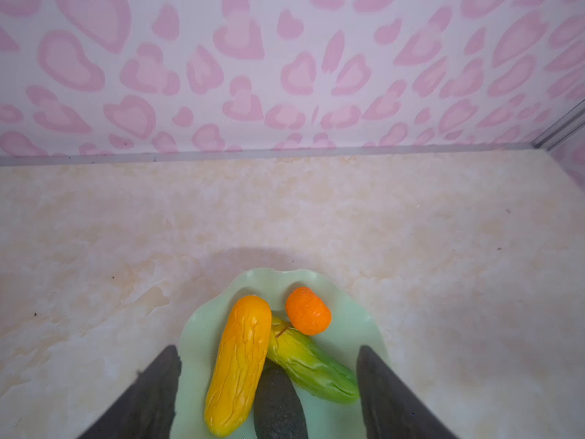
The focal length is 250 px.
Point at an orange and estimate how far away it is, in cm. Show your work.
Position in the image: (308, 311)
Edges: (293, 325), (320, 298)
Apparent size = √((320 − 293)² + (325 − 298)²) = 38 px
Physical size ≈ 3.8 cm
Depth = focal length × physical size / apparent size = 250 × 3.8 / 38 = 25.0 cm
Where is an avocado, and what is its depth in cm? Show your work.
Position in the image: (278, 413)
Edges: (253, 404), (298, 398)
Apparent size = √((298 − 253)² + (404 − 398)²) = 45 px
Physical size ≈ 4.4 cm
Depth = focal length × physical size / apparent size = 250 × 4.4 / 45 = 24.4 cm
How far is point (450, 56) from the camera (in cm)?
39.1
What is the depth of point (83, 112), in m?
0.371
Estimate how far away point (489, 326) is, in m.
0.345
